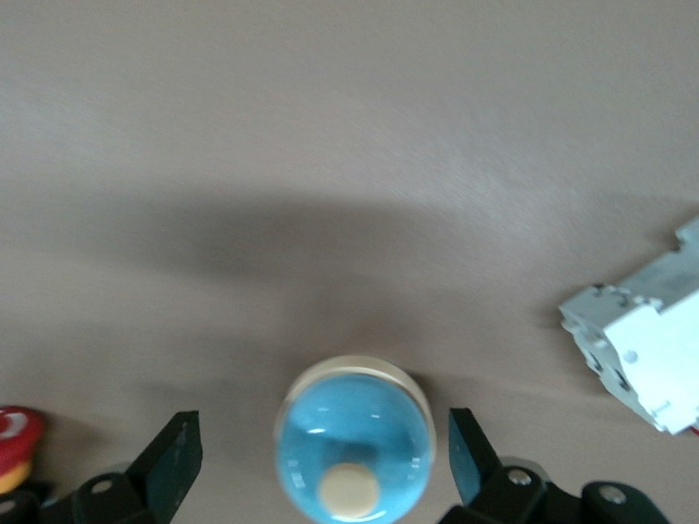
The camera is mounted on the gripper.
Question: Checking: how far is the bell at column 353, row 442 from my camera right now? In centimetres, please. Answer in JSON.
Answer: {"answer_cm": 14.5}

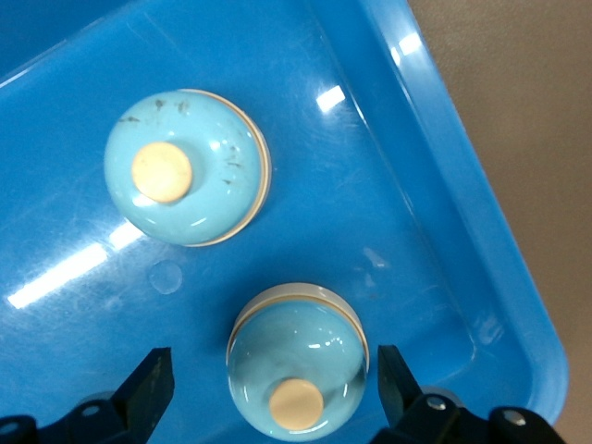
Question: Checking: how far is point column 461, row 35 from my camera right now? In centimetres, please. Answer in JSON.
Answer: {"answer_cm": 15.2}

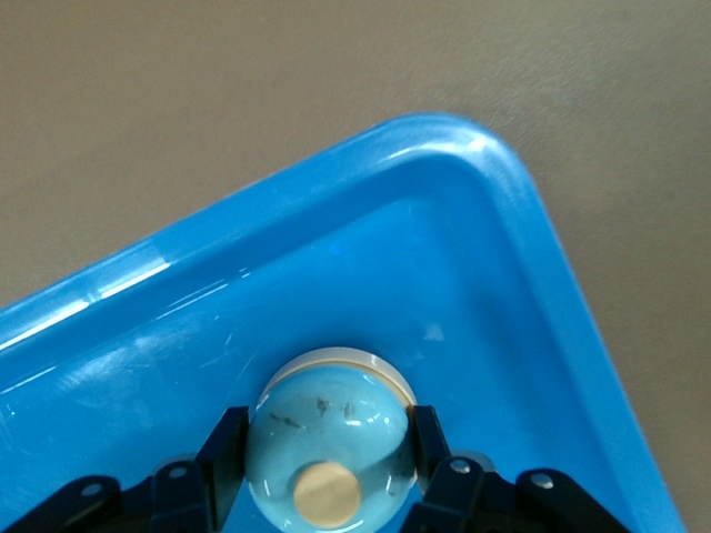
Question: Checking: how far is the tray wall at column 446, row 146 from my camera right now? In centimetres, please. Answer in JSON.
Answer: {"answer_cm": 13.7}

